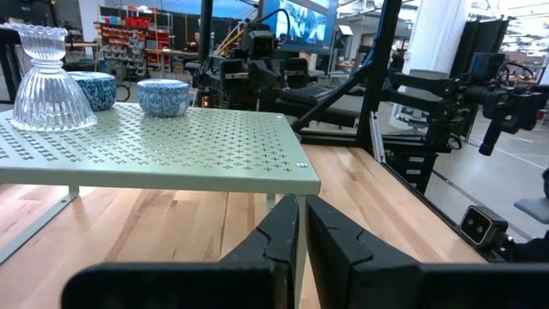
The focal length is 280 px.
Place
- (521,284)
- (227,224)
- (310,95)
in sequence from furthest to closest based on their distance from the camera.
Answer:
(310,95)
(227,224)
(521,284)

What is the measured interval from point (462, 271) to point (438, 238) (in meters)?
0.376

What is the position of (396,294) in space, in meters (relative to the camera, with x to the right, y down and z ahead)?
(0.018, 0.021, 0.041)

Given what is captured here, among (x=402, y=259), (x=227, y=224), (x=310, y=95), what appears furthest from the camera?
(x=310, y=95)

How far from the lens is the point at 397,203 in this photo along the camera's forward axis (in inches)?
16.22

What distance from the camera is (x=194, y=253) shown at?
298mm

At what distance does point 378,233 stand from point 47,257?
369 millimetres

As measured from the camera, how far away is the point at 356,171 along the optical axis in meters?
0.495

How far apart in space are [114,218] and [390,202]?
0.377 metres

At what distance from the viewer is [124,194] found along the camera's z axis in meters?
0.378

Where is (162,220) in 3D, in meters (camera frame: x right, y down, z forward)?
(-0.141, 0.078, 0.341)

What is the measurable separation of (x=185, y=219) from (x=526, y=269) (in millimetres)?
349

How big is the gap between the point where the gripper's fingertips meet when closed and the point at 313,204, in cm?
1.7

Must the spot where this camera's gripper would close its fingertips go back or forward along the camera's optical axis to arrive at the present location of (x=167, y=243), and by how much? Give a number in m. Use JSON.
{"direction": "forward", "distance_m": 0.198}

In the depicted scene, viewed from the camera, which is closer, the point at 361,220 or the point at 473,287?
the point at 473,287

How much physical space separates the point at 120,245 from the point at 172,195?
0.101m

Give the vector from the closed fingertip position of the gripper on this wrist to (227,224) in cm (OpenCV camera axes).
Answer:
(-7.1, 6.5, 23.5)

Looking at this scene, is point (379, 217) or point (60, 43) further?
point (379, 217)

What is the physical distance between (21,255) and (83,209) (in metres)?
0.076

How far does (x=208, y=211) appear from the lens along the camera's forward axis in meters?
0.361

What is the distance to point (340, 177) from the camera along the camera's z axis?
18.53 inches

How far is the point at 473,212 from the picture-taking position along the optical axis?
0.395 meters

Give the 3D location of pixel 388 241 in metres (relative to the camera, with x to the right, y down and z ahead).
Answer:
(0.137, 0.104, 0.340)

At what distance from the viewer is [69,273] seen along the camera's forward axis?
26.4 cm

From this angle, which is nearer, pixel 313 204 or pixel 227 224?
pixel 313 204

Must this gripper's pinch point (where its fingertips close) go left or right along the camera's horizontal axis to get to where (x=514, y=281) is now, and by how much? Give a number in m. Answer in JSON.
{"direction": "right", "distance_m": 0.020}

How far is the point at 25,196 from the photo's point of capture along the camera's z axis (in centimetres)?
35.8
